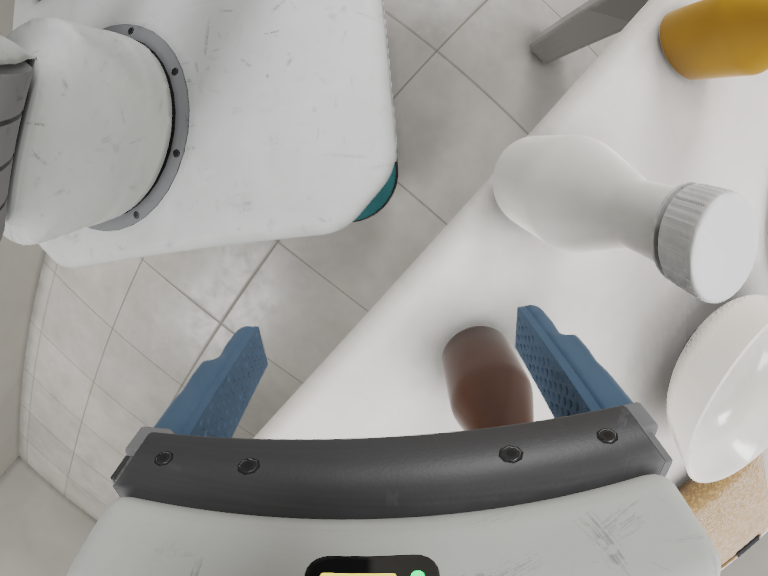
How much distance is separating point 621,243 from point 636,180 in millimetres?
25

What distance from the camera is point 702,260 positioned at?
0.08 meters

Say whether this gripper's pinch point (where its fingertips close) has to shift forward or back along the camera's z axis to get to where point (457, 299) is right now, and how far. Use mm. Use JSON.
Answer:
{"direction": "forward", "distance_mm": 106}

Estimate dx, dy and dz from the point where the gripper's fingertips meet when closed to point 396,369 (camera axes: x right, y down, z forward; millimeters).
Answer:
(8, 41, 127)

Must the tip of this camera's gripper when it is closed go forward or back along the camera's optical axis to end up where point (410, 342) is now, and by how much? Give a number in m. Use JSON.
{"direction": "forward", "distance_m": 0.119}

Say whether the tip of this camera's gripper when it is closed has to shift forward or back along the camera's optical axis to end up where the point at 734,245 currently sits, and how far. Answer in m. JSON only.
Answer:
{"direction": "back", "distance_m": 0.084}

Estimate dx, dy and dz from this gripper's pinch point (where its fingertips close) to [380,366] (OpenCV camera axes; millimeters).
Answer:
(-4, 38, 126)

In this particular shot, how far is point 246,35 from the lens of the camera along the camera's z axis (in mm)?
205

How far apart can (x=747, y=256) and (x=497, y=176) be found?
161mm

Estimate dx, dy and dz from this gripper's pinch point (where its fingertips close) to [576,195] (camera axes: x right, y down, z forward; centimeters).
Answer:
(7.8, -5.9, -1.9)

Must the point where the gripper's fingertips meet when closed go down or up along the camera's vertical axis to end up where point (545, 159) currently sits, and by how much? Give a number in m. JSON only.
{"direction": "up", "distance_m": 0.081}

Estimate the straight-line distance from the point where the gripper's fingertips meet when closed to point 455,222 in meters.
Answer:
0.13

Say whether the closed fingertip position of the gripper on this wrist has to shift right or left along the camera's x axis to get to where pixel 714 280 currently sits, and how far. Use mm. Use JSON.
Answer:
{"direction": "right", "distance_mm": 93}

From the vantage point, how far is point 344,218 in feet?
0.82

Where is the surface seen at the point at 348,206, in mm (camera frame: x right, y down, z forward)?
(-23, -53, 247)

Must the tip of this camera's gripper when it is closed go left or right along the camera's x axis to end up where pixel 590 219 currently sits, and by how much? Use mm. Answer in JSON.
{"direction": "right", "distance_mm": 81}

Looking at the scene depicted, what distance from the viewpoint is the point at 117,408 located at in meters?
1.23

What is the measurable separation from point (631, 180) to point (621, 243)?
25 mm

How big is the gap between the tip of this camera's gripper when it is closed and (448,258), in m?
0.11

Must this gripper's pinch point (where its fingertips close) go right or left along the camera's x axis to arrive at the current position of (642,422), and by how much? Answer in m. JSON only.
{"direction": "right", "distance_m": 0.064}
